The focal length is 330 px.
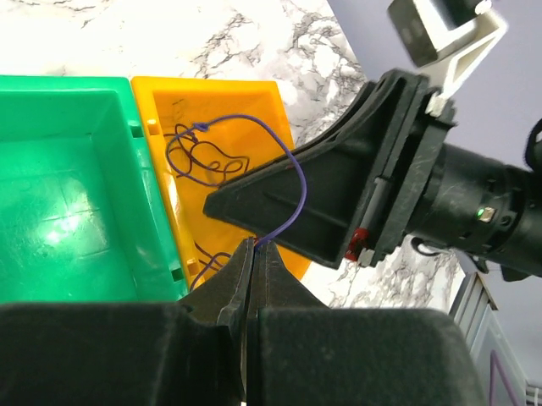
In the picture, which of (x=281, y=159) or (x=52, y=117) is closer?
(x=281, y=159)

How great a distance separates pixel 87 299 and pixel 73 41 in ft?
0.652

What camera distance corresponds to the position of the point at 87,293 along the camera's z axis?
0.763ft

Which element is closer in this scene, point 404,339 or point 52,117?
point 404,339

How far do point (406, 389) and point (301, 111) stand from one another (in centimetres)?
39.5

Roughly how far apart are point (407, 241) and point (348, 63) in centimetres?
27.3

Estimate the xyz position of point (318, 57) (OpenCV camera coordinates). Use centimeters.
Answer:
(5.9, -19.8, 43.6)

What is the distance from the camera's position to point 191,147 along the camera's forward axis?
0.973 feet

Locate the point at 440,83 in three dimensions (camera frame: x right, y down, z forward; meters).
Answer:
(0.081, -0.060, 0.160)

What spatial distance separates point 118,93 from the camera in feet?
0.634

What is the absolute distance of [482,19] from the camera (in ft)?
0.512

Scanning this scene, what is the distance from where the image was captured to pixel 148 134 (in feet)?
0.654

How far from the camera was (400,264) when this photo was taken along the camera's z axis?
1.541ft

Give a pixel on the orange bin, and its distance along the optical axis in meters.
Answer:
(246, 139), 0.304 meters

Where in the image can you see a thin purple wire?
(303, 187)

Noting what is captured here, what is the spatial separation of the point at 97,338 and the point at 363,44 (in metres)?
0.549

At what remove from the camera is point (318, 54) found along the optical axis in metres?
0.437

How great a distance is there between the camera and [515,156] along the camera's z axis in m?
0.455

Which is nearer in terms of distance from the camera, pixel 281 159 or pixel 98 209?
pixel 281 159
